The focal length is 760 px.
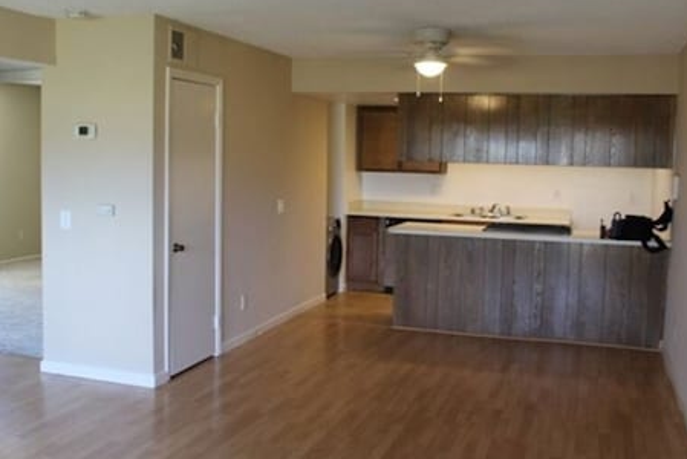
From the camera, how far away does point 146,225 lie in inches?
190

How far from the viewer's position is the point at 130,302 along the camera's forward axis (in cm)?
491

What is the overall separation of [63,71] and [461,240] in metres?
3.62

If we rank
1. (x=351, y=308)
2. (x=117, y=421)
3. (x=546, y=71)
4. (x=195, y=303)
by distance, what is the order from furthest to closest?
1. (x=351, y=308)
2. (x=546, y=71)
3. (x=195, y=303)
4. (x=117, y=421)

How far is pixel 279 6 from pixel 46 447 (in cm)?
274

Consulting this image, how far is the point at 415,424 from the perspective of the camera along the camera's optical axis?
4.43m

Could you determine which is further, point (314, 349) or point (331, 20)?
point (314, 349)

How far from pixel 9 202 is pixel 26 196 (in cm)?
30

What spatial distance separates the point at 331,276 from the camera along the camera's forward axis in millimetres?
8353

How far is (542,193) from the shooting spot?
849 centimetres

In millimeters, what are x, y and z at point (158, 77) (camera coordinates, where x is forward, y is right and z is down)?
(4756, -1178, -969)

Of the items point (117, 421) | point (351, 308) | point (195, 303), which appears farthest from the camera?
point (351, 308)

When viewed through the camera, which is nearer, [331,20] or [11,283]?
[331,20]

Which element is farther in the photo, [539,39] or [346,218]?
[346,218]

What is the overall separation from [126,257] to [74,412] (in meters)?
1.02

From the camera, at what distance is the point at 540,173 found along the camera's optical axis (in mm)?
8496

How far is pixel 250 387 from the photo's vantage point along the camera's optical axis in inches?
198

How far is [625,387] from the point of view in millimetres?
5289

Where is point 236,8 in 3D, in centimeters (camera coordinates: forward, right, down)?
(445, -64, -131)

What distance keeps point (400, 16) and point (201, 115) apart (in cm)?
160

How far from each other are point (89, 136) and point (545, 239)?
3.84 m

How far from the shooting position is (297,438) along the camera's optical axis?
13.6ft

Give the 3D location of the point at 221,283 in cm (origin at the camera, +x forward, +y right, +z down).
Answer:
(577, -94, 41)
